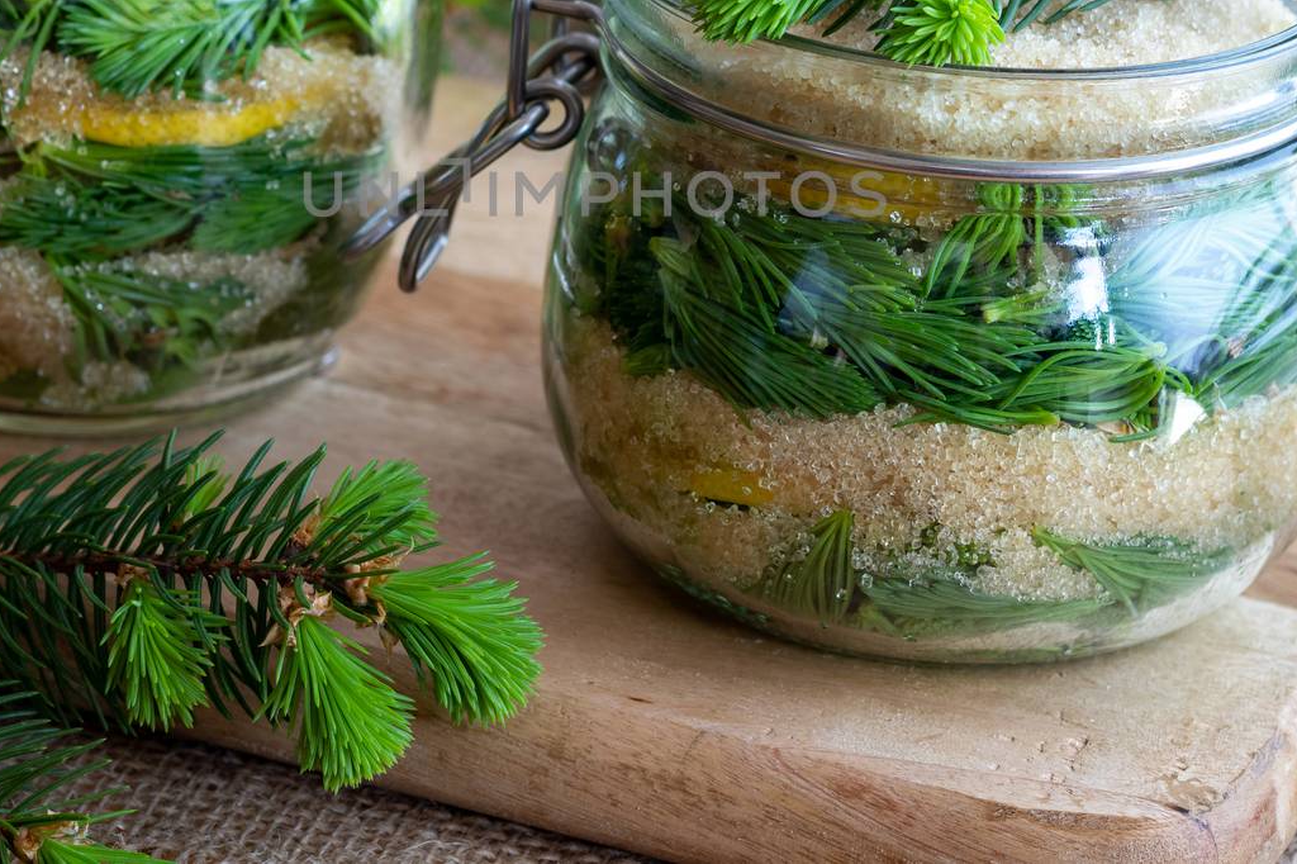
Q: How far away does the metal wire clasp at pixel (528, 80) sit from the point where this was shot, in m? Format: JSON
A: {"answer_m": 0.468}
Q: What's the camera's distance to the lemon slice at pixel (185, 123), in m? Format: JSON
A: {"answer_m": 0.467}
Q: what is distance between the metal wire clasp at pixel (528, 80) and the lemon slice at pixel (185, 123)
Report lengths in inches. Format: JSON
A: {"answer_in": 2.0}
